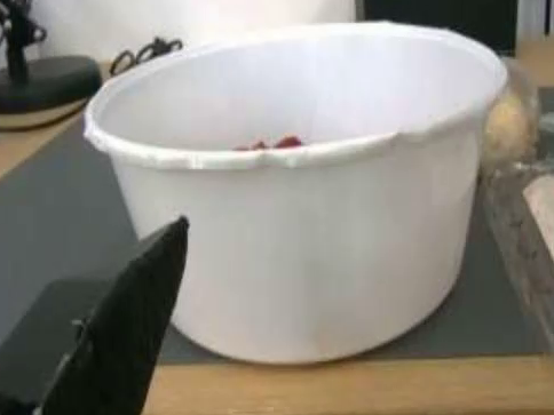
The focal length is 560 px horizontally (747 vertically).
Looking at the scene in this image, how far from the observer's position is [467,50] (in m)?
0.34

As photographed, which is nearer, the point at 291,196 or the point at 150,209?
the point at 291,196

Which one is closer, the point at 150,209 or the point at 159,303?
the point at 159,303

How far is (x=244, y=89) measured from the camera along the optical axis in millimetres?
421

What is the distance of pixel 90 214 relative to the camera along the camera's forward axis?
0.45 m

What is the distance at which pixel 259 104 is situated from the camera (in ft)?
1.40

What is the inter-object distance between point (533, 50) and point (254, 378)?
60.2 centimetres

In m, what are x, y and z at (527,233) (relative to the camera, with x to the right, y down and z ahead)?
(0.161, 0.012, 0.338)

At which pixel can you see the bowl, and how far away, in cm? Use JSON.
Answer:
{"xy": [299, 184], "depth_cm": 23.5}

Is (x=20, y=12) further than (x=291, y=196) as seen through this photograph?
Yes

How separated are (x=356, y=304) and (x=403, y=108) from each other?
0.17 meters

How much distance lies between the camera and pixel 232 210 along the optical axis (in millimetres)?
247

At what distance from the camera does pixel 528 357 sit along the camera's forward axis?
0.864 ft

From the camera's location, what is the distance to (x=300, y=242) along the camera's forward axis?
248mm

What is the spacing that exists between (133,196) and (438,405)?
0.17 m

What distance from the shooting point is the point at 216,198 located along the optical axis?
24.7 cm

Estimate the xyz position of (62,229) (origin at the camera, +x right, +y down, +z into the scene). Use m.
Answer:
(-0.156, 0.013, 0.435)

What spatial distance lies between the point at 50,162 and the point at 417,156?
41.2cm
